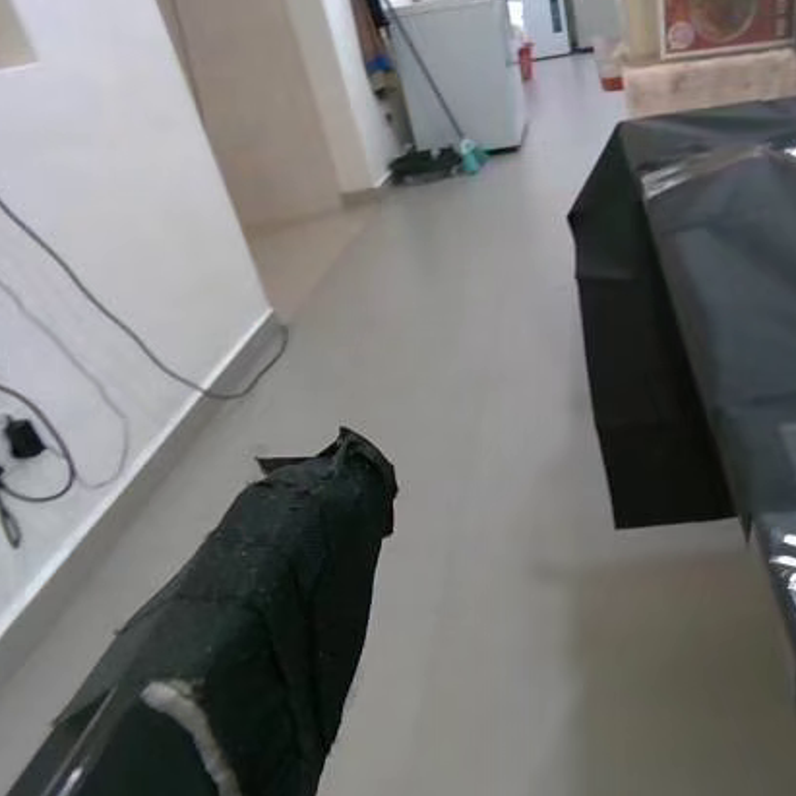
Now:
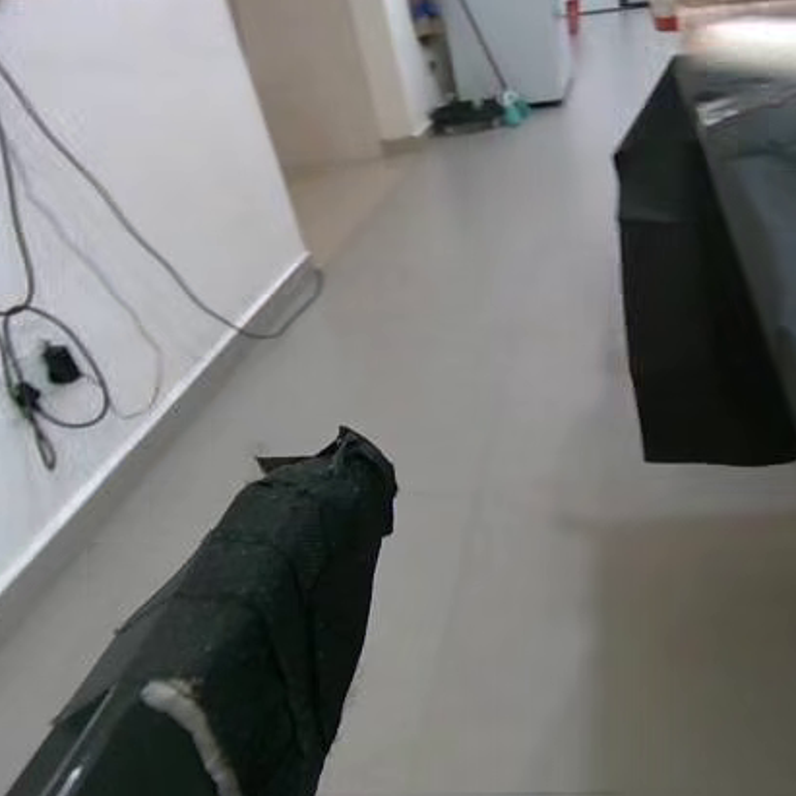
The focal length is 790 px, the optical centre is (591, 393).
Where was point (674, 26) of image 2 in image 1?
[620, 85]
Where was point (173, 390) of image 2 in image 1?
[140, 456]
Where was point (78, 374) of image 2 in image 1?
[41, 448]
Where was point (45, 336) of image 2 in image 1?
[7, 411]
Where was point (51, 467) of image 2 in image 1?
[16, 544]
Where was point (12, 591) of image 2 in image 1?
out of view
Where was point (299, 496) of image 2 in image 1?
on the gripper
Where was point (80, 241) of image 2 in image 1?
[40, 313]
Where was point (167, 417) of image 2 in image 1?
[134, 484]
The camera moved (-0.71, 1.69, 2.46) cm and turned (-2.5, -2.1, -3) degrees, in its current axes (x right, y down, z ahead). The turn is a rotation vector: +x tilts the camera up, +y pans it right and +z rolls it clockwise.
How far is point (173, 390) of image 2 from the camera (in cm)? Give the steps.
Match in image 1: (140, 456)
Lens distortion: small
Without the rotation = (140, 456) rotated by (2.5, 2.1, 3) degrees = (177, 398)
Disparity in y = 398 - 390 = 8 px, too small to triangulate
Depth by eye ≈ 153.0 cm
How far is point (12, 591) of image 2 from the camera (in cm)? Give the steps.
Match in image 1: out of view, so can't triangulate
Depth by eye ≈ 114.3 cm
